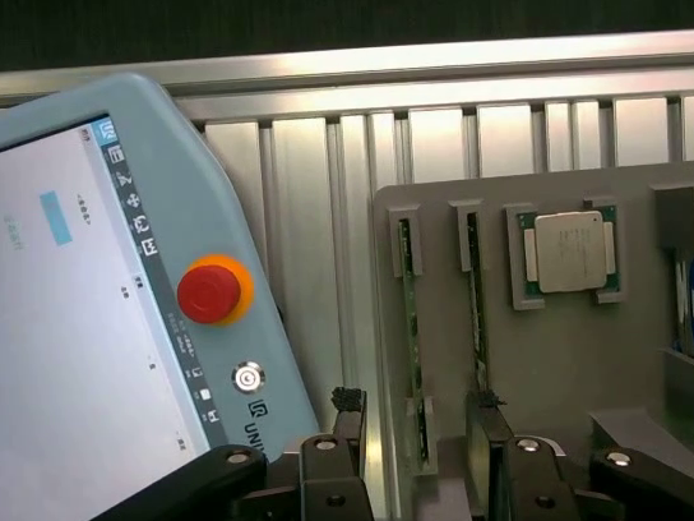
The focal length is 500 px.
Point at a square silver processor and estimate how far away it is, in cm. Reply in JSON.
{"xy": [570, 248], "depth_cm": 27.5}
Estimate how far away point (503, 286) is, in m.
0.29
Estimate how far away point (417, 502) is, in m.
0.28
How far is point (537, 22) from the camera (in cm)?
112.0
